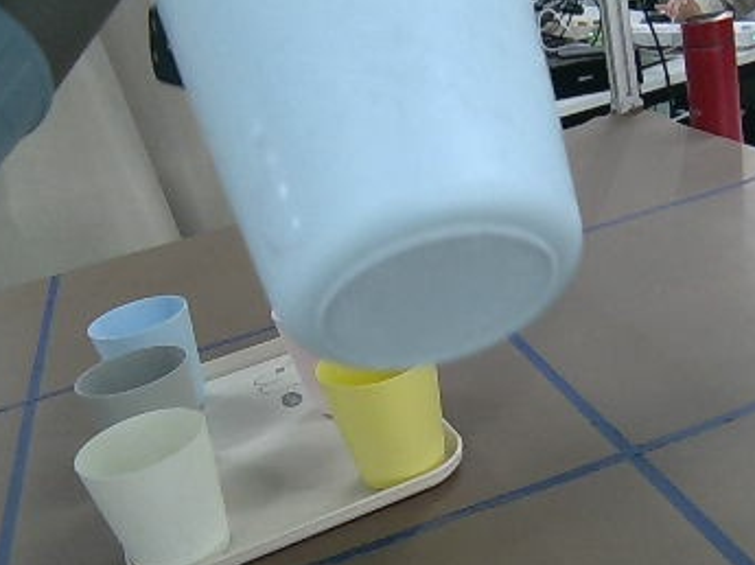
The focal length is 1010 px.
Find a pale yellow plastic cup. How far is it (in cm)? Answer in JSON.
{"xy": [386, 408], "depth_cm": 61.1}
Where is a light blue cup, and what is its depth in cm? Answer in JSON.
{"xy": [152, 320], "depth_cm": 79.8}
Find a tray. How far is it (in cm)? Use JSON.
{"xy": [292, 485], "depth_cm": 68.0}
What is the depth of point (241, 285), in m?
1.071
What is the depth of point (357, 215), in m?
0.228
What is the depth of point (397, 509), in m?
0.630
